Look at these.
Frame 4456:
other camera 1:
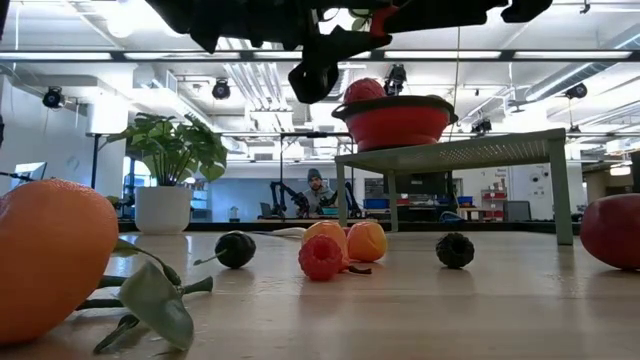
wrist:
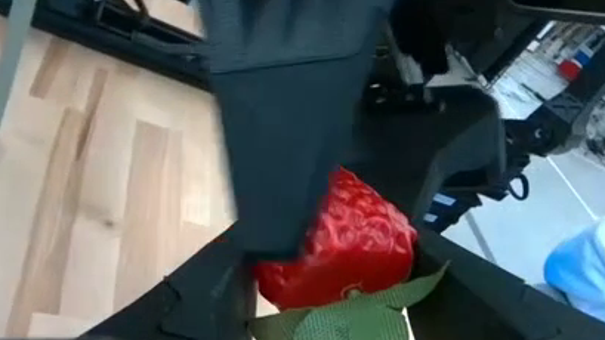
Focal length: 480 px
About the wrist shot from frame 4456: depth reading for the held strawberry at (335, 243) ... 8.4 cm
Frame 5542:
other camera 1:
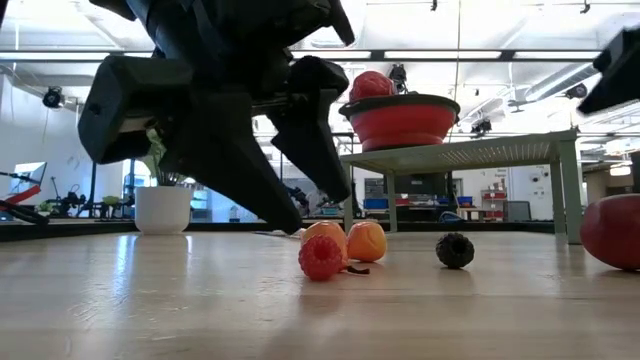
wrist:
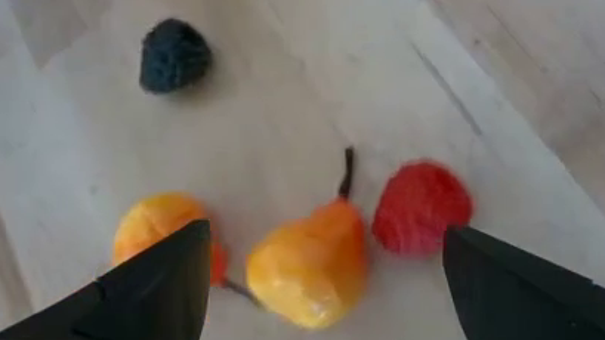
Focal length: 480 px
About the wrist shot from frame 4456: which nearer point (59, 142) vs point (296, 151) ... point (296, 151)
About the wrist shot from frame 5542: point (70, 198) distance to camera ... 17.9 cm
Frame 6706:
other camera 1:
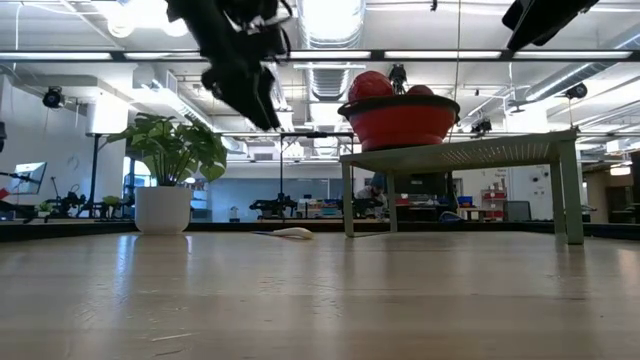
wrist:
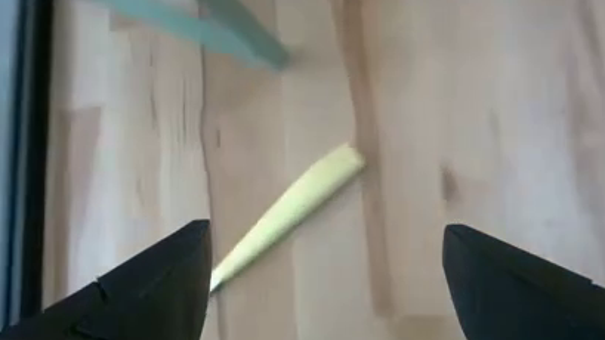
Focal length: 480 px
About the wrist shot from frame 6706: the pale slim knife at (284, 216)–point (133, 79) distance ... 15.5 cm
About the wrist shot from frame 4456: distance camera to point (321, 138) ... 8.0 cm
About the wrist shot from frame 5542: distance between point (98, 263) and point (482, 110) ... 13.9 cm
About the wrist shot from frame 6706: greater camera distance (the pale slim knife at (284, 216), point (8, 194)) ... point (8, 194)
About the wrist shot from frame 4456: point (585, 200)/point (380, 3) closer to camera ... point (380, 3)
